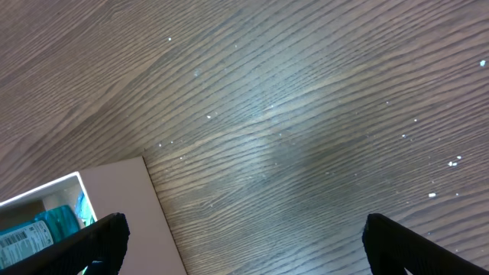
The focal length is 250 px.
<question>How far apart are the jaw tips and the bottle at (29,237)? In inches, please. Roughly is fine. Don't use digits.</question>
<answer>Thirteen inches</answer>
